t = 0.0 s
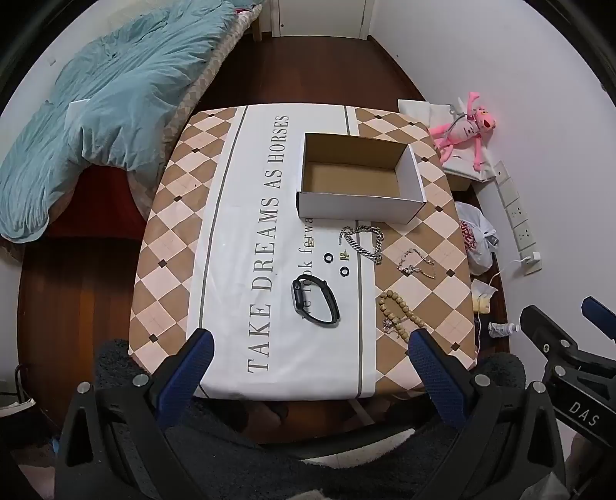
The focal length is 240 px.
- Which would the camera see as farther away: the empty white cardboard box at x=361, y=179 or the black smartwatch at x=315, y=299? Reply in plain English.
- The empty white cardboard box is the more distant one.
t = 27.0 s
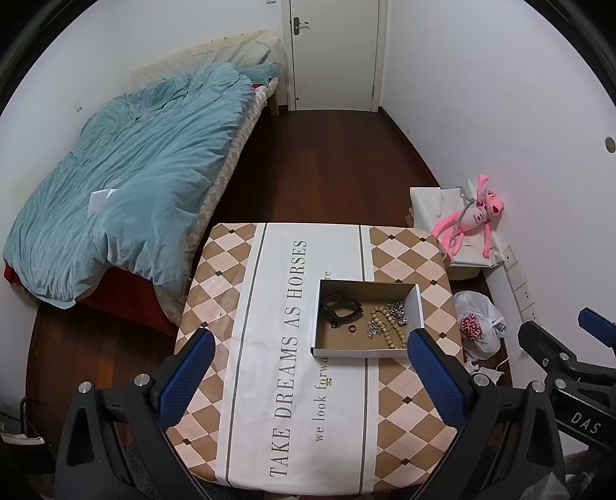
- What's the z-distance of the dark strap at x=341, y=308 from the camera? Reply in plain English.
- That's 0.439 metres.
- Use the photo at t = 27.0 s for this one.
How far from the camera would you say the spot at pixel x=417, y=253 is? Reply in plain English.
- The spot at pixel x=417, y=253 sits about 0.509 metres away.
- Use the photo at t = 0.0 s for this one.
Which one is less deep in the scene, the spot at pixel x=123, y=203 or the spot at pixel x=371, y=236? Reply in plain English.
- Closer: the spot at pixel x=371, y=236
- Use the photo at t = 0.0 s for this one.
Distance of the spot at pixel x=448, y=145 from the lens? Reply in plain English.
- Close to 0.771 metres.
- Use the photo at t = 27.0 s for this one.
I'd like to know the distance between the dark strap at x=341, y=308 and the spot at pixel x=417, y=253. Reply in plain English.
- approx 0.228 metres
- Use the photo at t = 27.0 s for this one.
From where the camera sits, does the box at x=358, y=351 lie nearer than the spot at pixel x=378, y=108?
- yes
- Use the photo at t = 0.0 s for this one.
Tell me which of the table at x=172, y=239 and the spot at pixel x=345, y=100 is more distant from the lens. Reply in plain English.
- The spot at pixel x=345, y=100 is more distant.
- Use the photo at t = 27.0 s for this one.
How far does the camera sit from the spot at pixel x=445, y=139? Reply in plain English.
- About 1.050 metres.
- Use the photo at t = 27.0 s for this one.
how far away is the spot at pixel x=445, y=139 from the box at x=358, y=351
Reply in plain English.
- Close to 1.301 metres.
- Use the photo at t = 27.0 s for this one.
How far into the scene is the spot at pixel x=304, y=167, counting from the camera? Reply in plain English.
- About 1.451 metres.
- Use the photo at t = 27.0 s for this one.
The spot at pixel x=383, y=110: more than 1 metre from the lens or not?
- yes
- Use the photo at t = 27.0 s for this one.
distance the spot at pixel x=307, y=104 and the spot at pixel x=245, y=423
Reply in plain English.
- Close to 2.527 metres.
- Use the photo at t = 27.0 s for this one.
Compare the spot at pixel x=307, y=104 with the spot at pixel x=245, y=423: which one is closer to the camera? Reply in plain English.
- The spot at pixel x=245, y=423 is closer to the camera.
